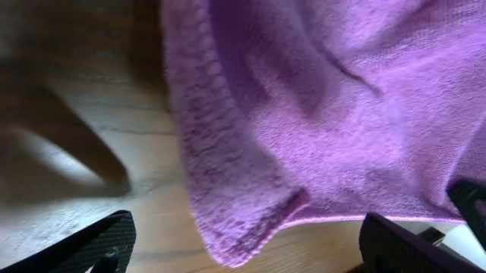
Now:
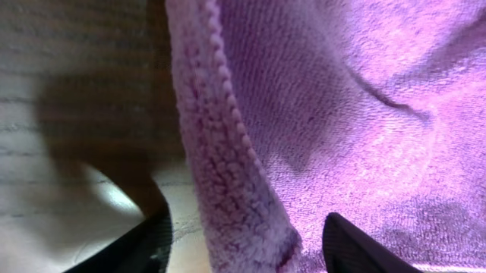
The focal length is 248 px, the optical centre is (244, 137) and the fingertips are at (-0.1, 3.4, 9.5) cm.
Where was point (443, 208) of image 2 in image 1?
[384, 170]
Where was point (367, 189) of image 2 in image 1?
[326, 151]
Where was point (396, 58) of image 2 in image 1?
[354, 33]
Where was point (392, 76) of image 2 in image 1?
[351, 48]
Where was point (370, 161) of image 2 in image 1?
[329, 124]
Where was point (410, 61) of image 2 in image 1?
[365, 37]
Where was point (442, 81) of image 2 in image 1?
[390, 56]
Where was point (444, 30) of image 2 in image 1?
[395, 12]
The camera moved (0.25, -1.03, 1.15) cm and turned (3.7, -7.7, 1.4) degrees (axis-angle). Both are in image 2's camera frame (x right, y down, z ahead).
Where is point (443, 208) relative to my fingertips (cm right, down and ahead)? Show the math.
Match in image 1: (384, 170)
Lens distortion: small
With the camera's turn undone = (384, 170) rotated by (-3.7, 7.7, -1.4) degrees = (435, 186)
Disparity in y = 186 - 208 = -22 px
Pixels from centre = 186 - 137 = 49 px
Depth = (focal length × move down - pixels from centre × move ahead) / disparity = (248 × (-1.03) - 49 × 1.15) / (-22) = (-255.44 - 56.35) / (-22) = -311.79 / (-22) = 14.2 cm
Right of the camera ≈ 11.6 cm
Down from the camera ≈ 4.1 cm
From the fingertips = (right, down, depth) - fingertips = (11.6, 4.1, 14.2) - (-0.1, 3.4, 9.5) = (11.7, 0.7, 4.7) cm
Would the fingertips close on that exact spot? no
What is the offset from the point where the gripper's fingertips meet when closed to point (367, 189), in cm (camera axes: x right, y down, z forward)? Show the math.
Match in image 1: (326, 151)
Lens distortion: small
With the camera's turn undone = (326, 151) rotated by (-3.7, 7.7, -1.4) degrees = (366, 166)
Disparity in y = 166 - 189 = -23 px
Pixels from centre = 166 - 137 = 29 px
Depth = (focal length × move down - pixels from centre × move ahead) / disparity = (248 × (-1.03) - 29 × 1.15) / (-23) = (-255.44 - 33.35) / (-23) = -288.79 / (-23) = 12.6 cm
Right of the camera = (x - centre x) × depth / focal length = (367 - 244) × 12.6 / 248 = 6.2 cm
Down from the camera = (y - centre y) × depth / focal length = (189 - 137) × 12.6 / 248 = 2.6 cm
From the fingertips = (right, down, depth) - fingertips = (6.2, 2.6, 12.6) - (-0.1, 3.4, 9.5) = (6.3, -0.8, 3.1) cm
Would the fingertips close on that exact spot? no
